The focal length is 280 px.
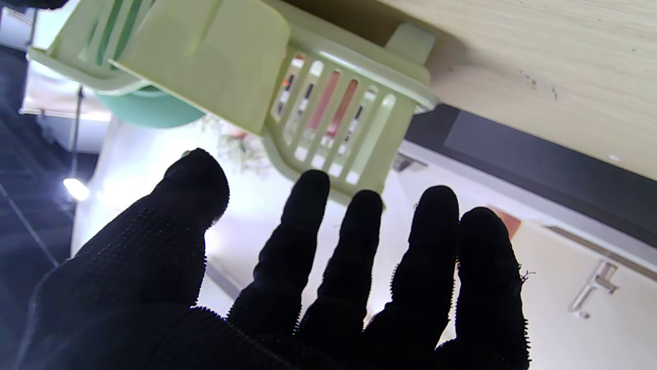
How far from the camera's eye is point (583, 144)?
398mm

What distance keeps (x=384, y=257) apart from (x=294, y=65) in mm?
552

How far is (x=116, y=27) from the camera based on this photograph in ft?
0.987

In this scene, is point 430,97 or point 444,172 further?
point 444,172

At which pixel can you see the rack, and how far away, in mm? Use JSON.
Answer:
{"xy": [329, 103], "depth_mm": 288}

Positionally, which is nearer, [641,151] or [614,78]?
[614,78]

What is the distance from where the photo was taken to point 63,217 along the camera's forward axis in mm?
2979

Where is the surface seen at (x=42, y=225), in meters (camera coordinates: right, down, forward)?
(-2.809, 0.355, 2.812)

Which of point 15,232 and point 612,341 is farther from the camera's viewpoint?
point 15,232

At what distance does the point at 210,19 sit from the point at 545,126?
448 millimetres

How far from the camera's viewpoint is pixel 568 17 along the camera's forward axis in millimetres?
174

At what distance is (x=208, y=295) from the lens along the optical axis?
984mm

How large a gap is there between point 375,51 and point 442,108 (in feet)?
1.390

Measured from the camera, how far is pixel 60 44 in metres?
0.310

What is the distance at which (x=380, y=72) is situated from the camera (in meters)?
0.272

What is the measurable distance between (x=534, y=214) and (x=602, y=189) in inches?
4.17

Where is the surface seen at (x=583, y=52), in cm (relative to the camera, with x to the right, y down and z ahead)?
(19.2, -10.0, 20.0)

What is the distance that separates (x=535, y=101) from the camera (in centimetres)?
32.9
